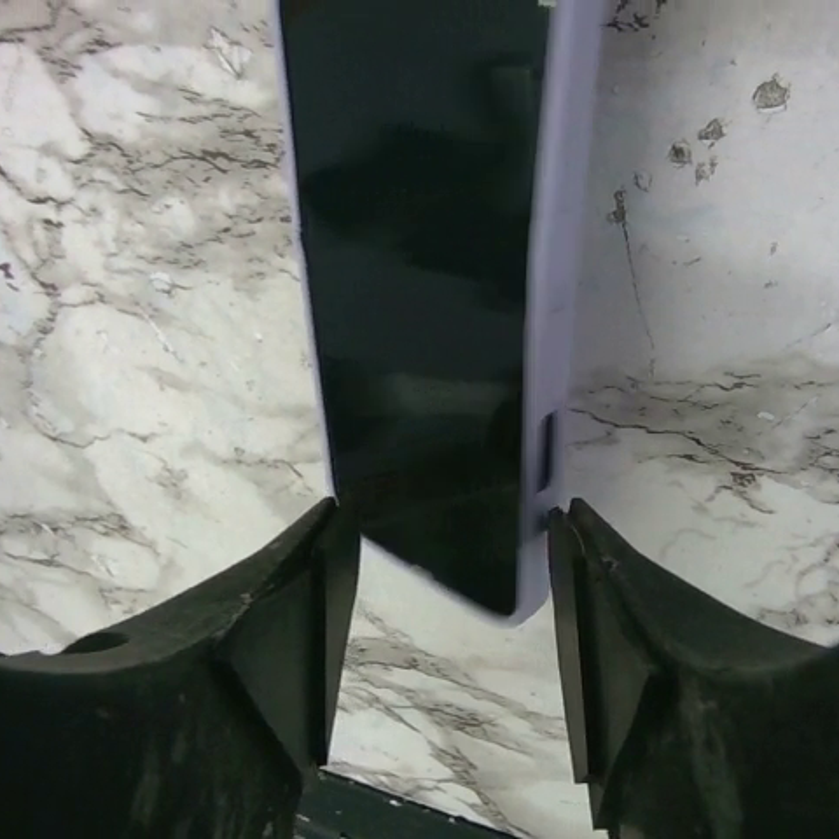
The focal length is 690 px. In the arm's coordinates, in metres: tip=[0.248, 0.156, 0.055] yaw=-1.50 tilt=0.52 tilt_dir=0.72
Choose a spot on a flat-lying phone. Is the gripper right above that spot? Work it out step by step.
Flat-lying phone: pixel (439, 121)
Where the gripper would land: (465, 505)
Error right in the image ≈ -0.003 m
Error up in the image ≈ 0.077 m
Image right, in the arm's axes = (cos(yaw), sin(yaw)) = (cos(-1.50), sin(-1.50)) = (0.071, -0.997)
Image up, in the arm's axes = (-sin(yaw), cos(yaw)) = (0.997, 0.071)
Move = error right × image right + error up × image up = -0.003 × (0.071, -0.997) + 0.077 × (0.997, 0.071) = (0.077, 0.008) m
Target = tip + move = (0.248, 0.156) + (0.077, 0.008) = (0.325, 0.164) m
Length of the move = √(0.077² + 0.008²) = 0.077 m
Lined up (within 0.02 m)? 0.077 ≥ 0.02, so no
